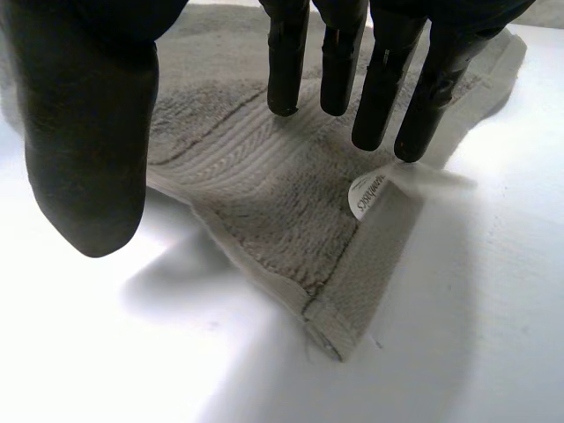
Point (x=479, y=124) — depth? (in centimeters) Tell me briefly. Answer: From the viewpoint of this photo, point (x=479, y=124) is 34.7 centimeters away.
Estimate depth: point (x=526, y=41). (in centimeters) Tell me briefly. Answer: Relative to the camera, point (x=526, y=41) sits at a depth of 47.2 centimeters.
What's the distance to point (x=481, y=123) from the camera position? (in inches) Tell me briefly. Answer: Point (x=481, y=123) sits 13.7 inches from the camera.
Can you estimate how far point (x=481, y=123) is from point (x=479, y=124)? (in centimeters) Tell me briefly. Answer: Taking depth into account, point (x=479, y=124) and point (x=481, y=123) are 0.3 centimeters apart.
